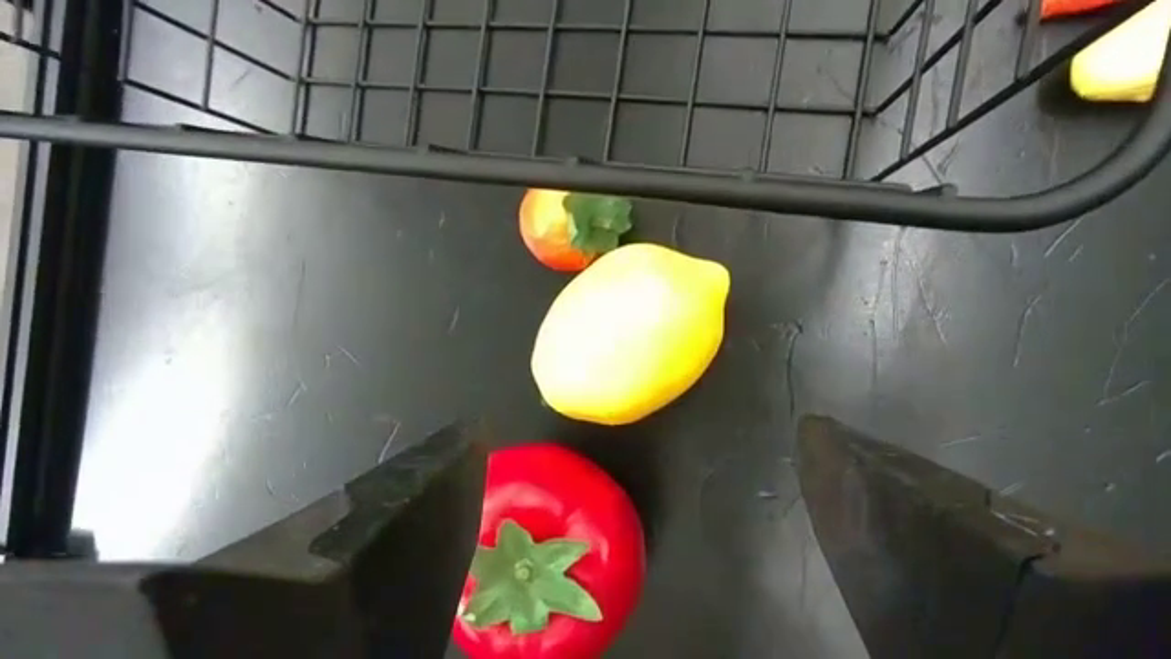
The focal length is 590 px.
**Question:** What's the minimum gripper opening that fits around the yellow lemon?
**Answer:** 5 cm

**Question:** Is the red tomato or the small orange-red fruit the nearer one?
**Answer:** the red tomato

